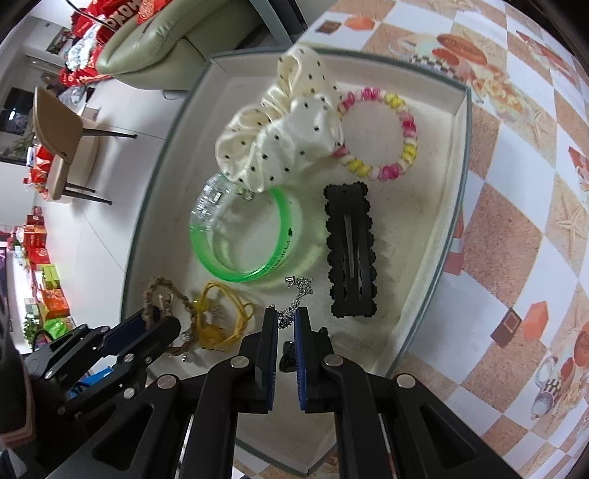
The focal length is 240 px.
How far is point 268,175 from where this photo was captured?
0.411ft

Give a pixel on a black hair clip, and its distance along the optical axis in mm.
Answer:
[350, 255], 138 mm

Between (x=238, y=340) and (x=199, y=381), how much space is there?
96 millimetres

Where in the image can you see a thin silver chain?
(302, 288)

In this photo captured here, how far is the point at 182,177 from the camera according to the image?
0.637ft

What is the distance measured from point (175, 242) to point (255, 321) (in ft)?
0.33

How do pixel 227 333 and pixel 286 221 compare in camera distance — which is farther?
pixel 227 333

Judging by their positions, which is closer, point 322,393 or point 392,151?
point 322,393

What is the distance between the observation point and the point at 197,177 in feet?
0.62

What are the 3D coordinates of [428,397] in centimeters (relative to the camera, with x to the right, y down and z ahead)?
(4.2, 4.7, 5.2)

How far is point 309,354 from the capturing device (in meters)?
0.08

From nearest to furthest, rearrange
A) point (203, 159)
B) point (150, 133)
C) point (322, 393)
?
point (322, 393), point (203, 159), point (150, 133)

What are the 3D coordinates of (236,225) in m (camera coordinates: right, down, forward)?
(-0.042, -0.011, 0.171)

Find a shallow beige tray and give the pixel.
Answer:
(436,232)

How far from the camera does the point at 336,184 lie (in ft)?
0.49

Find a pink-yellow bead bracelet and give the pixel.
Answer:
(382,136)

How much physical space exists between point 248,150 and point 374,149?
0.268ft

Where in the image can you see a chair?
[63,143]

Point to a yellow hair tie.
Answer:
(223, 317)

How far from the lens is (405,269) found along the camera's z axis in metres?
0.14

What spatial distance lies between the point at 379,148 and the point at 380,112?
3.1 centimetres

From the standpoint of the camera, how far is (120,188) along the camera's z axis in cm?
113.1

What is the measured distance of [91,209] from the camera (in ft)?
4.16
